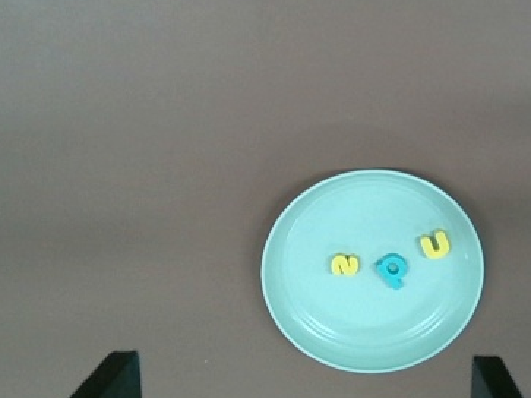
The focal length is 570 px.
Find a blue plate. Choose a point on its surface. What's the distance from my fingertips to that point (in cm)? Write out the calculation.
Where the fingertips would meet: pixel (311, 368), depth: about 16.4 cm
Blue plate: pixel (356, 324), depth: about 53.9 cm
Forward = object depth - fingertip depth = 53.9 - 16.4 = 37.5 cm
Right of the fingertips: about 1.8 cm
Down from the fingertips: about 9.5 cm
Total distance = sqrt(forward^2 + right^2 + down^2) = sqrt(37.5^2 + 1.8^2 + 9.5^2) = 38.7 cm
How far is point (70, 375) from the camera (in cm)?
55.8
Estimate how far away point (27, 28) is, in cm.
47.4
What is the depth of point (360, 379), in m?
0.56
